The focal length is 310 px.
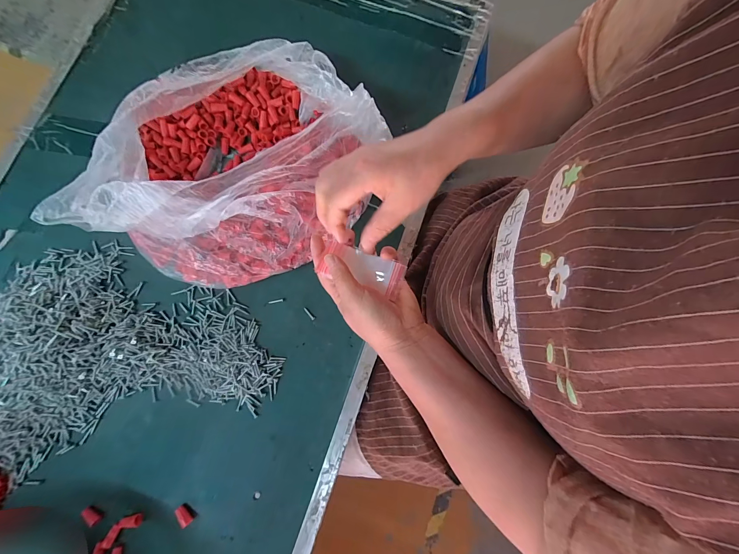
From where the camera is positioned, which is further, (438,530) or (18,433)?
(438,530)

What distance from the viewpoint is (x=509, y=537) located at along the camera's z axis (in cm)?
26.0

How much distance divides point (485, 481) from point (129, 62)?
736mm

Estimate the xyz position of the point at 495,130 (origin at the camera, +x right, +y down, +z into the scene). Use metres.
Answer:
(0.112, -0.130, 0.278)

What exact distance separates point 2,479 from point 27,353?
0.154 meters

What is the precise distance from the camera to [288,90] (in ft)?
1.466

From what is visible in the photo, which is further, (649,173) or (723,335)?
(649,173)

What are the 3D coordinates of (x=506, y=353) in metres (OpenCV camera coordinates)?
(0.108, 0.061, 0.247)

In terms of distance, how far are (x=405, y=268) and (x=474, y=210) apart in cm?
16.7

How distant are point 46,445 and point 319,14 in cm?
71.6

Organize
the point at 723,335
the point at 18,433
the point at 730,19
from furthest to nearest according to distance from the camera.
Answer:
the point at 18,433 → the point at 730,19 → the point at 723,335

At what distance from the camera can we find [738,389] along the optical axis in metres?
0.121

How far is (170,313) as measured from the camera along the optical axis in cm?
41.7

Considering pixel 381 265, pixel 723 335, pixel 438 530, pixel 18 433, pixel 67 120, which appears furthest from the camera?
pixel 438 530

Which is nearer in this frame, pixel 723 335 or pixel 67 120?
pixel 723 335

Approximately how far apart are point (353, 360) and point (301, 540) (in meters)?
0.215

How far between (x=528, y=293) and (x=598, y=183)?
83 mm

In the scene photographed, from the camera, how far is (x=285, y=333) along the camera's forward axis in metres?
0.413

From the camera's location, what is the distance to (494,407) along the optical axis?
11.12 inches

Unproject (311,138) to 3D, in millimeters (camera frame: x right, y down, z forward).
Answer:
(-71, -170, 382)

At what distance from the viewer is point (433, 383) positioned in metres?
0.294

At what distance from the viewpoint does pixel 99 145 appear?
14.37 inches

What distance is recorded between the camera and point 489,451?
0.267 meters
